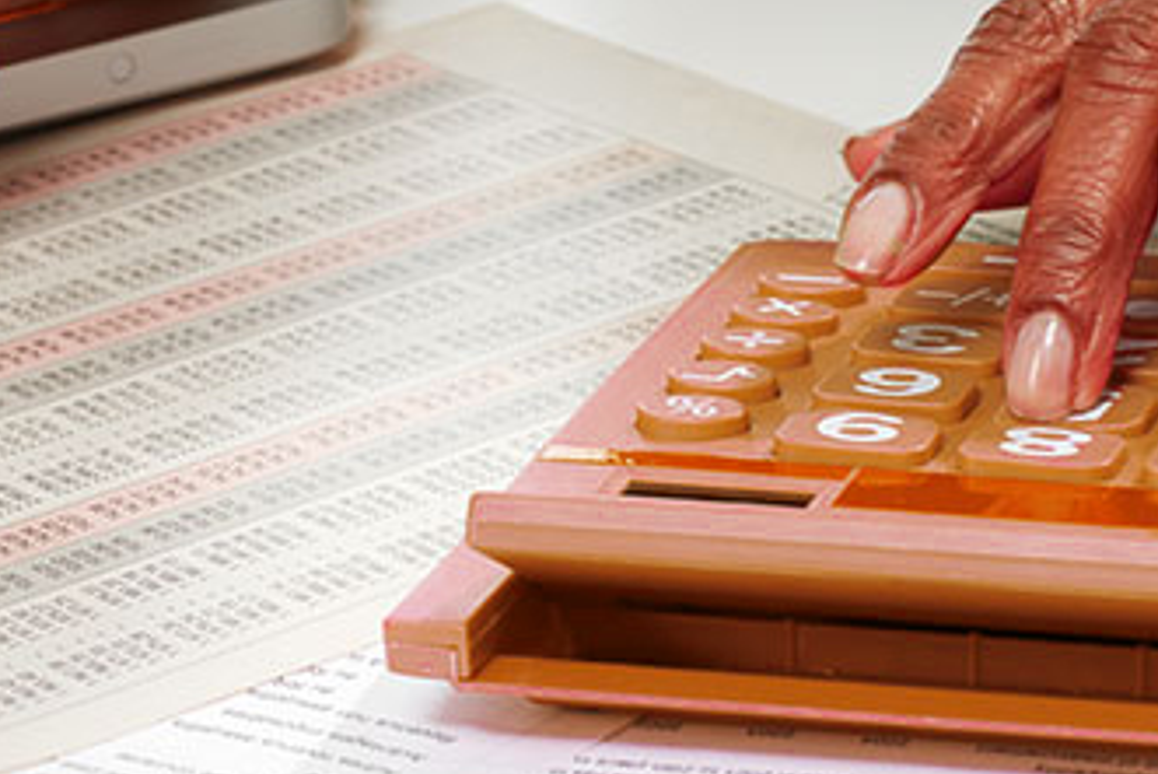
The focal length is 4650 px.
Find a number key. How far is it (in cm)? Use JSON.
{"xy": [855, 439], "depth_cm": 64.5}
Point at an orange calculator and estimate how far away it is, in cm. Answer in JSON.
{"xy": [1026, 537], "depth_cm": 60.8}
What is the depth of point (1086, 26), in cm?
71.4
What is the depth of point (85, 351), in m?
0.726
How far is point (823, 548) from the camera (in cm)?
60.8
